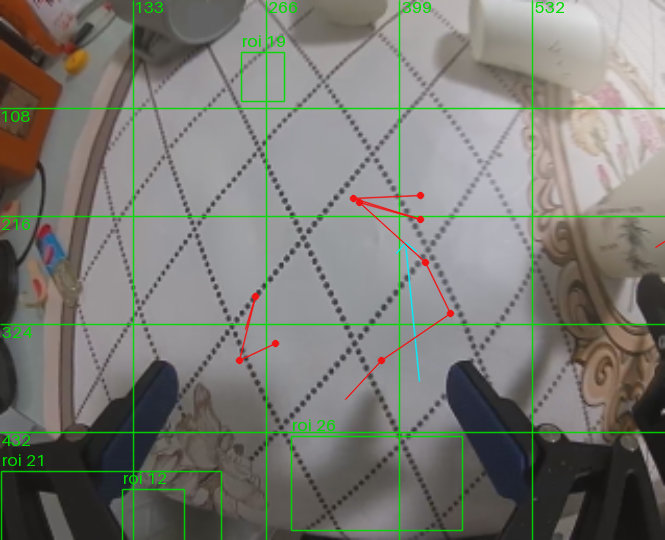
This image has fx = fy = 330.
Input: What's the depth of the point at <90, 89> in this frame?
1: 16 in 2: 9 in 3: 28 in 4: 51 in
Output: 2
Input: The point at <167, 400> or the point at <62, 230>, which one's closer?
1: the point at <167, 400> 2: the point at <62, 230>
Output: 1
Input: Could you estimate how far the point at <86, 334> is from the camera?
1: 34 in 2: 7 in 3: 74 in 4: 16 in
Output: 2
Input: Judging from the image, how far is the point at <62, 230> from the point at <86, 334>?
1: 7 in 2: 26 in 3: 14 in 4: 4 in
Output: 4
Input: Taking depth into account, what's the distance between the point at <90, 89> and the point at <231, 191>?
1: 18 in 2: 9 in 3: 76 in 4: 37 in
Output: 2
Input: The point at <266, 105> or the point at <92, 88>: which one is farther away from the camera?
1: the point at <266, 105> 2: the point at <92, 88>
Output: 2
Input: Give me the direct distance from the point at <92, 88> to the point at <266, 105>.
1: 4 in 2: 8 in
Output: 2
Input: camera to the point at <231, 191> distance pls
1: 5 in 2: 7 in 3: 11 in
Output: 2
